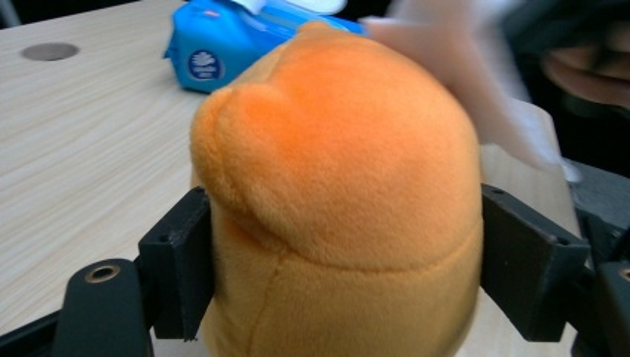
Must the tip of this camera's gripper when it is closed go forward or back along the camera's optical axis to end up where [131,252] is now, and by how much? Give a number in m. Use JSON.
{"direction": "forward", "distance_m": 0.065}

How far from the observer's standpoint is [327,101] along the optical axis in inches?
2.54

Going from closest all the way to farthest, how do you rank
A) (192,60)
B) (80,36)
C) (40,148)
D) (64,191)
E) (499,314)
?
1. (499,314)
2. (64,191)
3. (40,148)
4. (192,60)
5. (80,36)

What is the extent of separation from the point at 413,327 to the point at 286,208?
3.5 centimetres

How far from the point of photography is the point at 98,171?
220 millimetres

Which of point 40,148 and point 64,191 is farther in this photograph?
point 40,148

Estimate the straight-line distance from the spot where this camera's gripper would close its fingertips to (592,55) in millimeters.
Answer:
137

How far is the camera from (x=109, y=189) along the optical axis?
21.0 centimetres

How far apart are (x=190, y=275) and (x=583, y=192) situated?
1.746m

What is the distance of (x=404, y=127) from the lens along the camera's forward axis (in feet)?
0.214

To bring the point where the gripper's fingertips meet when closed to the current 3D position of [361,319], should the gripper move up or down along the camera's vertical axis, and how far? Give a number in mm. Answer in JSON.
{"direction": "down", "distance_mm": 20}

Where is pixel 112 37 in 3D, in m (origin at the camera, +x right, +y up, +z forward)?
(-0.242, 0.168, 0.381)

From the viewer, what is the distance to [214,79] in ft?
0.961

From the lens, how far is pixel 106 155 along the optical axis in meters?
0.233

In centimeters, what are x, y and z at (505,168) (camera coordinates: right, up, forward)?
(17.0, 0.9, 28.6)

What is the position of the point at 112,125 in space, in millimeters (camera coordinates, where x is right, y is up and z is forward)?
(-164, 43, 259)

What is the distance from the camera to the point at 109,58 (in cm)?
34.3

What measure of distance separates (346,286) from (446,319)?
0.025 meters

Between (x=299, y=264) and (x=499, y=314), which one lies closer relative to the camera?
(x=299, y=264)

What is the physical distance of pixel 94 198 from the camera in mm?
203

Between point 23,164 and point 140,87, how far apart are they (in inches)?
4.87

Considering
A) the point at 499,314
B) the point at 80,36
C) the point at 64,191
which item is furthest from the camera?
the point at 80,36

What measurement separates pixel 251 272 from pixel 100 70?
349 mm

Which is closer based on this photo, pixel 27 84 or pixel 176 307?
pixel 176 307

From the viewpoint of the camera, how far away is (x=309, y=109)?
64 mm

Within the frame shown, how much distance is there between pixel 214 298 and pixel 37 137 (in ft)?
0.809

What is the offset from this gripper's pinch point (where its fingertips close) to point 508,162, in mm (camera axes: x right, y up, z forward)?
(168, 22, 181)
